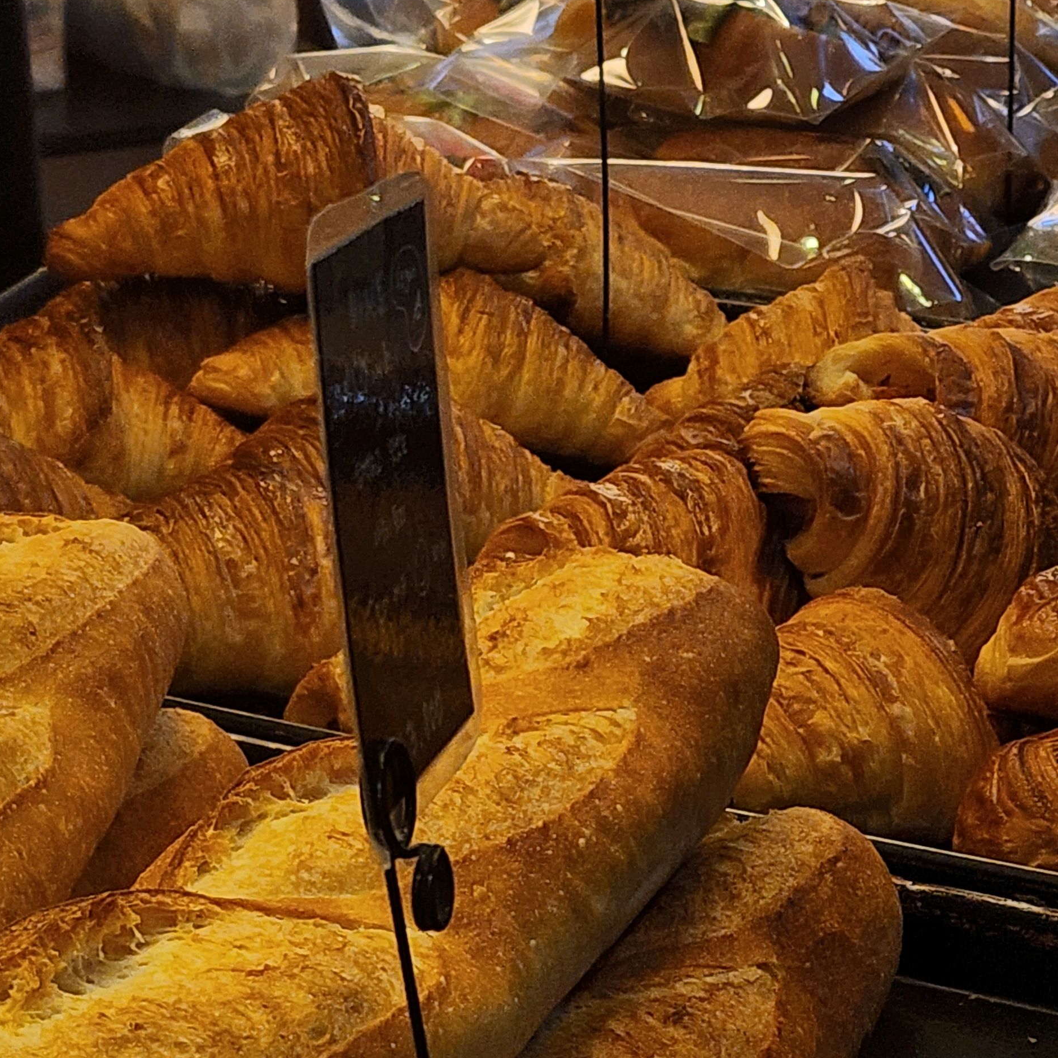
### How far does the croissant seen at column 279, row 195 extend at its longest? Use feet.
~0.5 ft

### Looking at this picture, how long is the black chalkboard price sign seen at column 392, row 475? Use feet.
~0.4 ft

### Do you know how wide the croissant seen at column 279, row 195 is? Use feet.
~0.2 ft

